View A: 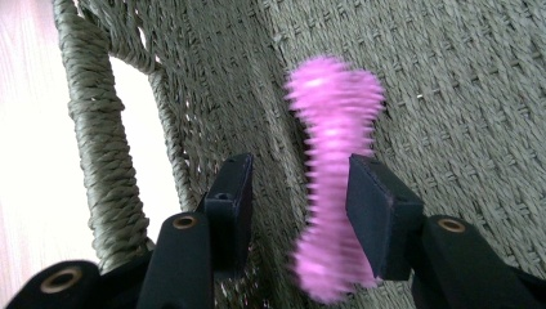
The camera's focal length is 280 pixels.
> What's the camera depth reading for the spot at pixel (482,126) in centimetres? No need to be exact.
16
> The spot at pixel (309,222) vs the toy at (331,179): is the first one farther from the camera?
Yes.
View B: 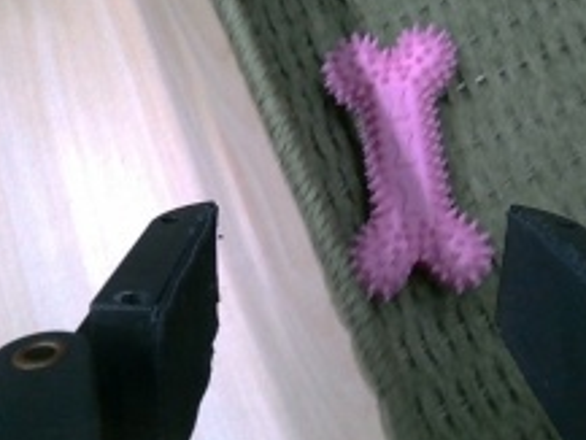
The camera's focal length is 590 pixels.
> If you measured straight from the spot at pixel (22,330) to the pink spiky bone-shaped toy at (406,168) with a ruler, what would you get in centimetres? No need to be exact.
19
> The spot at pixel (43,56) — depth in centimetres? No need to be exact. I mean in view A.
26
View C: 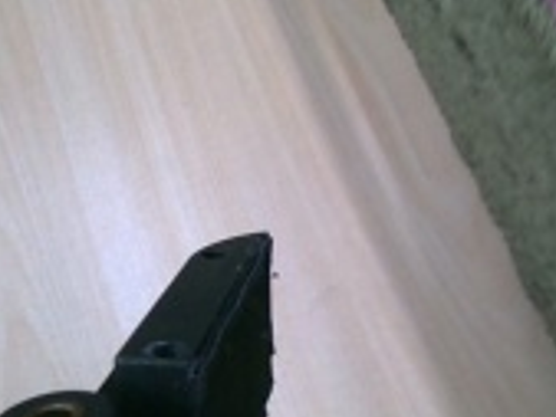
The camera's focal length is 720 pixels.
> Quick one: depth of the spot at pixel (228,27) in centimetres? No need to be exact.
29
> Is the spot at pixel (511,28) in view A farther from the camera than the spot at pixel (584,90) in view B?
No.
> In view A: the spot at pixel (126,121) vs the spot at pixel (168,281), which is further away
spot at pixel (126,121)
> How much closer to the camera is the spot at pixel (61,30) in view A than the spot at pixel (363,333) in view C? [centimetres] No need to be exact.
15
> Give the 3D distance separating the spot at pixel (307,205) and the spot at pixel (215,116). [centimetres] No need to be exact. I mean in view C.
5
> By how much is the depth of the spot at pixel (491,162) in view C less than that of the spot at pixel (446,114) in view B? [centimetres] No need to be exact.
6
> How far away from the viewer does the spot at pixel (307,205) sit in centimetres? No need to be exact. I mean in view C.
26
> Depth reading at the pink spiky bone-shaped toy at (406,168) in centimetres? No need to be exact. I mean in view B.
24
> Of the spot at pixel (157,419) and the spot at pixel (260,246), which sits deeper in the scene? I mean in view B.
spot at pixel (260,246)
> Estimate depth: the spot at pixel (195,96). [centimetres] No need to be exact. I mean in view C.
29
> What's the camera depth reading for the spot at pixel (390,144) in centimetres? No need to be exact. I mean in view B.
24
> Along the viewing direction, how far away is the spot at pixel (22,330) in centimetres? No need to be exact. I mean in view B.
28
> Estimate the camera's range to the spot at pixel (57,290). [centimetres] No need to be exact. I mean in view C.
28
